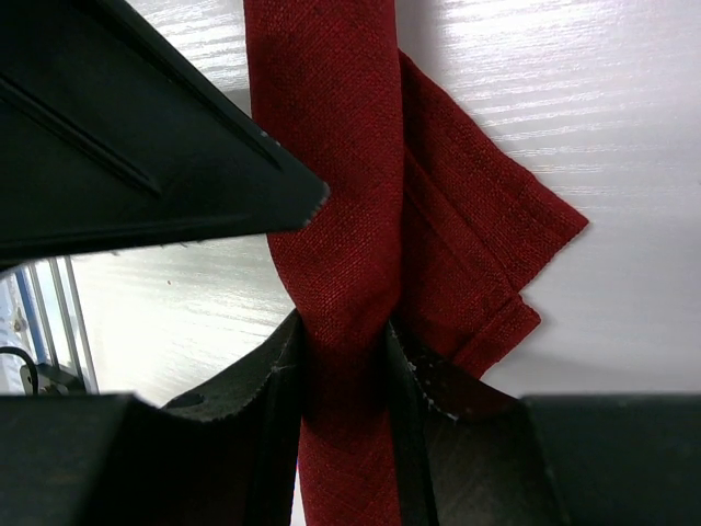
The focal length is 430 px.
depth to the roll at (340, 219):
12 centimeters
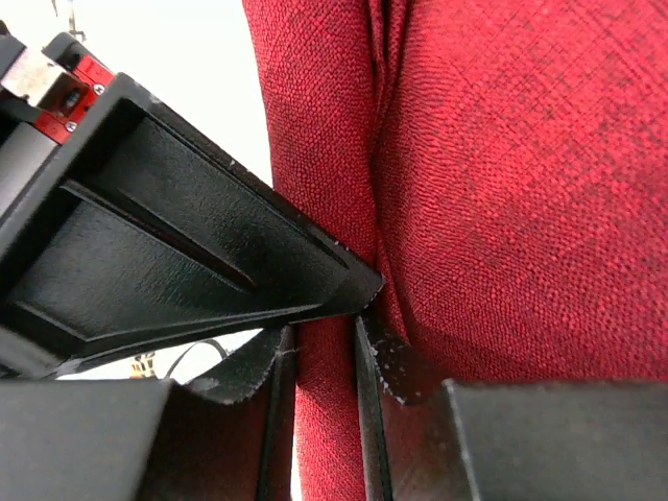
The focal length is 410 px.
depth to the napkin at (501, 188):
9 centimeters
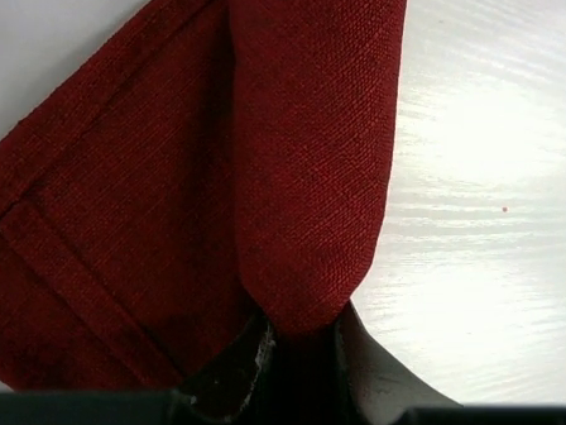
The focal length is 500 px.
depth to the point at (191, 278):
14 centimeters
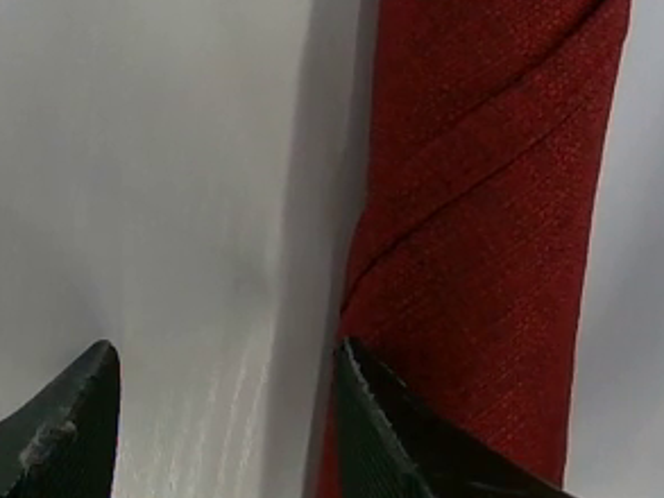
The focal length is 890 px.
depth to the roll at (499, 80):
14 centimeters
